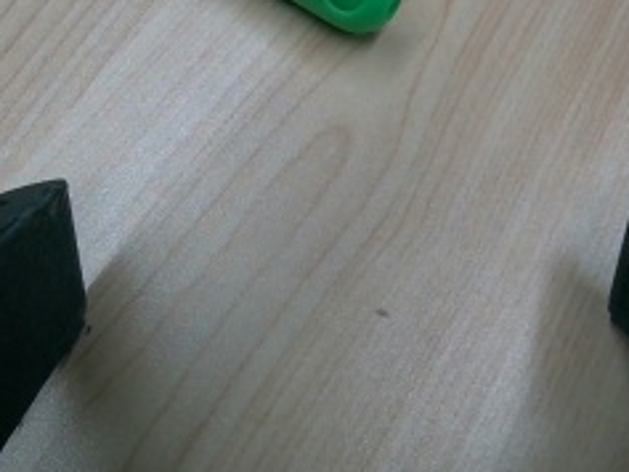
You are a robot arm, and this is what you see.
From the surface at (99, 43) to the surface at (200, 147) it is 0.033 metres.
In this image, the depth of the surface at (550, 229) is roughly 0.103 metres.
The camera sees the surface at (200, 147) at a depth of 0.108 metres.
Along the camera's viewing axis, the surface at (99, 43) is 0.116 metres out.
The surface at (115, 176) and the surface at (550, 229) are 0.079 metres apart.
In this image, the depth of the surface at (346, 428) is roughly 0.090 metres.
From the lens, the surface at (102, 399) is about 0.091 metres away.
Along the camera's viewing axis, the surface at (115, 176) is 0.105 metres out.
